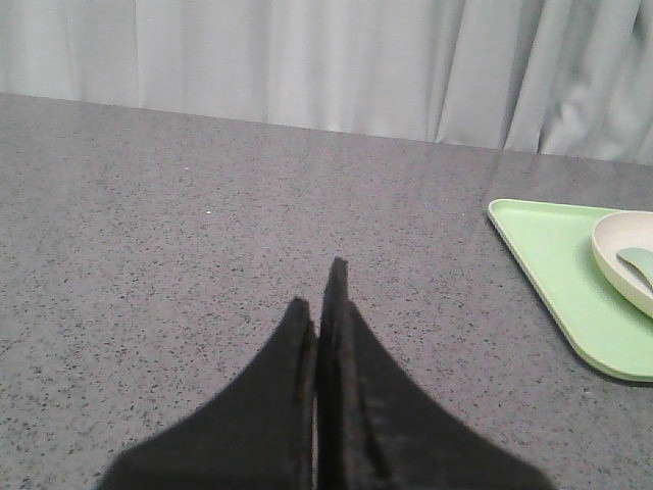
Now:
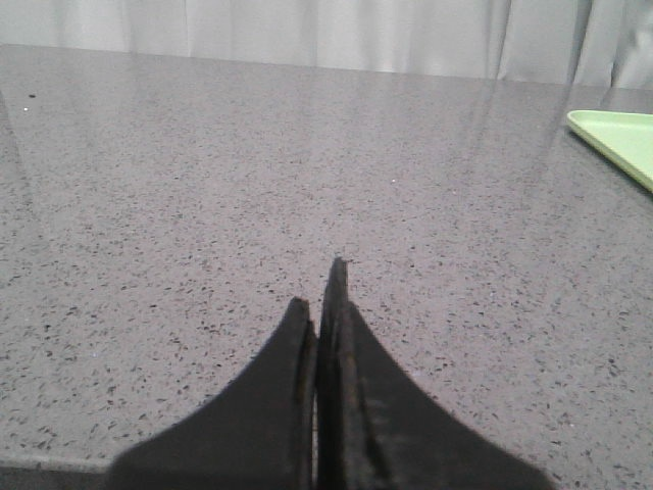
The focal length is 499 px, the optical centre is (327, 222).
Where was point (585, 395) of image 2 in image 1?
out of view
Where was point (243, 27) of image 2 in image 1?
[195, 81]
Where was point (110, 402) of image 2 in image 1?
out of view
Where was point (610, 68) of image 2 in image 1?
[537, 136]
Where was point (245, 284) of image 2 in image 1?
hidden
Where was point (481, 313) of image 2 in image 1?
hidden
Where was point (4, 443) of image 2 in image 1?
out of view
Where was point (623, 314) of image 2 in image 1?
hidden
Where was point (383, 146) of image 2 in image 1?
[319, 241]
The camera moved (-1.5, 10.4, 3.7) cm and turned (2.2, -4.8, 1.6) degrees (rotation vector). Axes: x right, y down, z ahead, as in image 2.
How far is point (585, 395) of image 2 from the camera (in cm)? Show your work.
Same point in image 1: out of view, so can't triangulate
Estimated depth ≈ 20.0 cm
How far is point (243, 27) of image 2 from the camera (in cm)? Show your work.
Same point in image 1: (195, 81)
Lens distortion: small
Without the rotation = (195, 81) rotated by (-2.2, 4.8, -1.6) degrees = (236, 107)
Parallax in y = 107 - 27 = 80 px
Pixels from centre = 107 - 222 = -115 px
Depth = (focal length · move down - pixels from centre · move ahead) / parallax = (499 · 10.4 - (-115) · 3.7) / 80 = (5189.6 - (-425.5)) / 80 = 5615.1 / 80 = 70.2 cm
